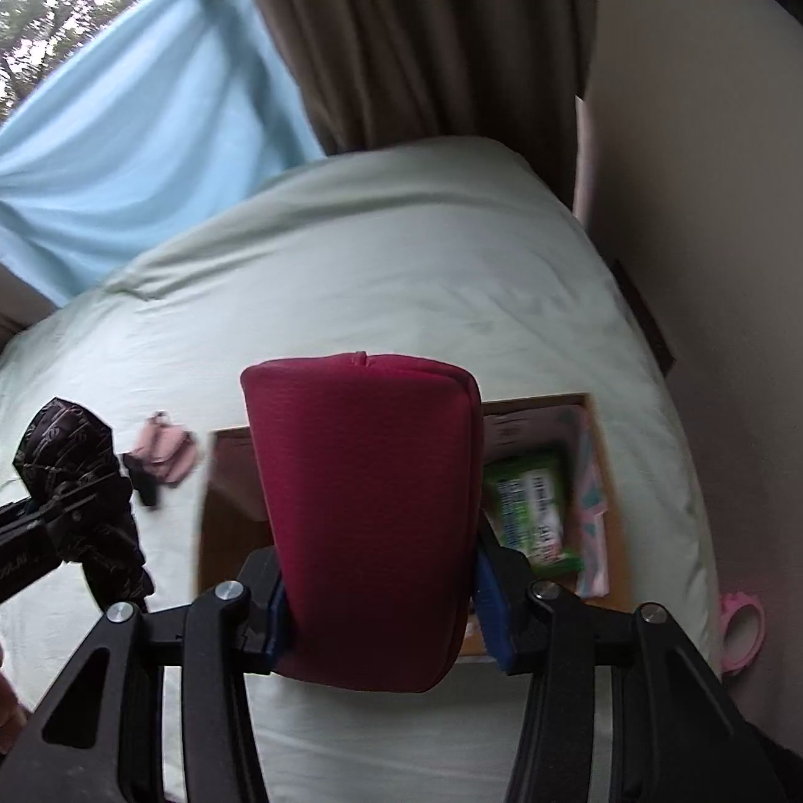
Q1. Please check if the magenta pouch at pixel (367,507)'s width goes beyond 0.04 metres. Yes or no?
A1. Yes

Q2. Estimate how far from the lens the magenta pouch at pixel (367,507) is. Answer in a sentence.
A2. Seen from the camera, the magenta pouch at pixel (367,507) lies at a depth of 3.3 inches.

